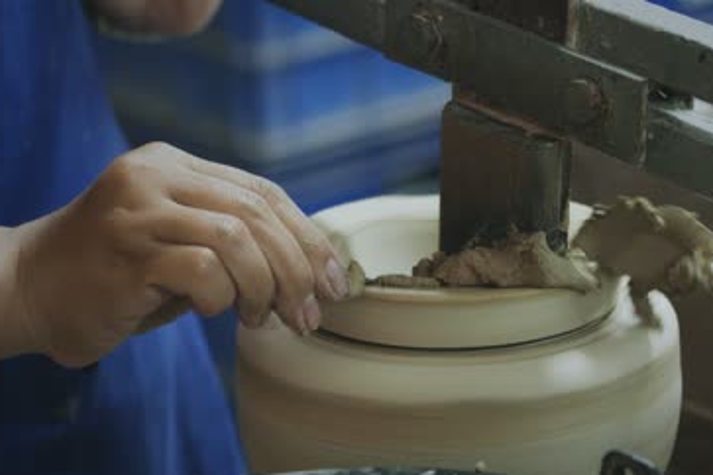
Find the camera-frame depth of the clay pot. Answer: Around 1009 mm
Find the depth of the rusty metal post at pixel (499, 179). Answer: Around 1054 mm
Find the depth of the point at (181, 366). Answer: Around 1375 mm
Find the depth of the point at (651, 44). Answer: Around 990 mm
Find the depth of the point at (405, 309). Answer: Around 1017 mm
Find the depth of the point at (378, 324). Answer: Around 1024 mm
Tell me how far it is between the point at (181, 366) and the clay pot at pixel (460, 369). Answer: Around 404 mm
